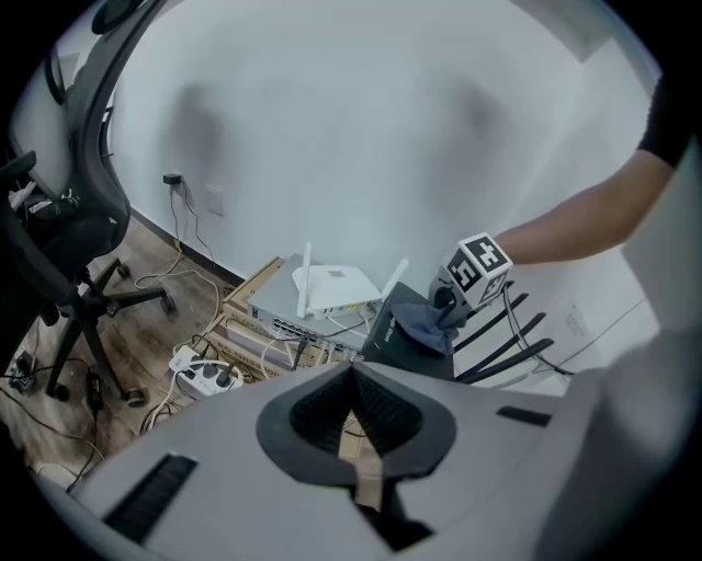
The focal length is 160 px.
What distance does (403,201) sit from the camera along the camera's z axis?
366 mm

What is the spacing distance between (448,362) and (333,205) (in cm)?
44.4

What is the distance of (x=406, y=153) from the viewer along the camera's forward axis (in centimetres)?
30.6

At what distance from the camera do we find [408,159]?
31.2cm

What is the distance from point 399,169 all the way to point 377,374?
40.3 cm

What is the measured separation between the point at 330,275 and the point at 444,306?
0.831 ft

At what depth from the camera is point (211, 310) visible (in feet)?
1.797

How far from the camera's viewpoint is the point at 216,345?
33.5 centimetres

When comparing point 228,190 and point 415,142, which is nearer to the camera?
point 415,142

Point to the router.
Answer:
[394,328]

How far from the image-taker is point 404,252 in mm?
435

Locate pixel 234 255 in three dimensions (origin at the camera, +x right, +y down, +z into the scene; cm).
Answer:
(-46.1, -9.7, 56.7)

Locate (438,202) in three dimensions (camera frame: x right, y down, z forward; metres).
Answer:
(0.207, -0.188, 0.349)

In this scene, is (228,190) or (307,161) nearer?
(307,161)

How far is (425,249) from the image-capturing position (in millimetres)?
417

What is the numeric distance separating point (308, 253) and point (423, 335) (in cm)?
25.0

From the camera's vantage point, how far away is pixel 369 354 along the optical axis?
0.251 metres

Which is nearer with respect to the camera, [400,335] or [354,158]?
[400,335]

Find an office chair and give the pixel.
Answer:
(66, 241)
